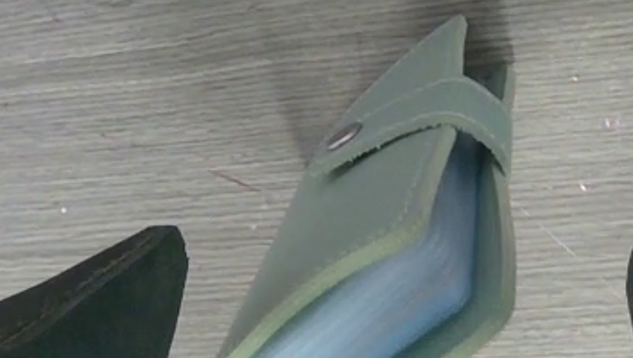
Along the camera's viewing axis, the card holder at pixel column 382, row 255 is 13.2 centimeters out.
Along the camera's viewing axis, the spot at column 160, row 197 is 26.7 centimeters out.
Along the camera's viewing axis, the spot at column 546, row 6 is 20.2 centimeters out.
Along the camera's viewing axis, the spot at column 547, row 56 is 20.9 centimeters out.
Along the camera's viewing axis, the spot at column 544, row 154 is 22.5 centimeters out.
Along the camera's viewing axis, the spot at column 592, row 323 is 25.1 centimeters out.
